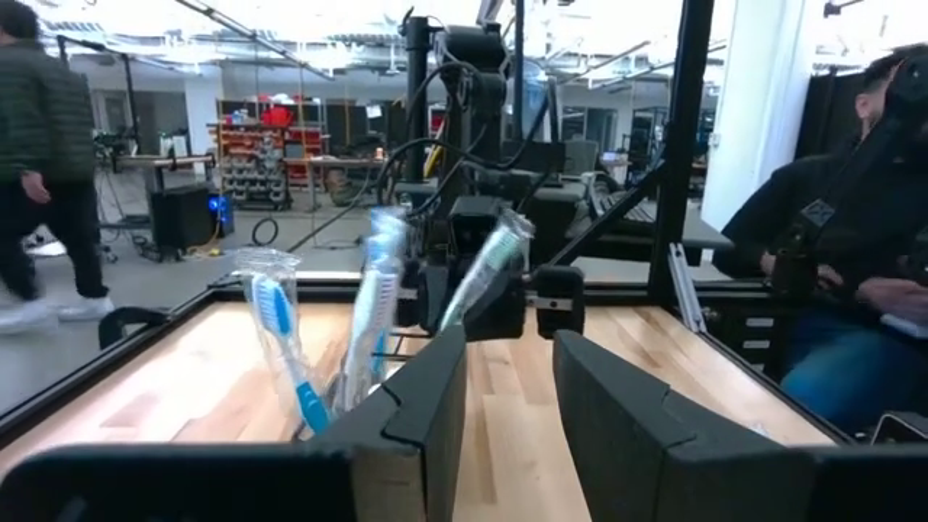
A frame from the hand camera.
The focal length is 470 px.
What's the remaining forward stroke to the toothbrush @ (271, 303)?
~11.3 cm.

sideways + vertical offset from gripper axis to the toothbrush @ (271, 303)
Left: 10.7 cm / down: 4.1 cm.

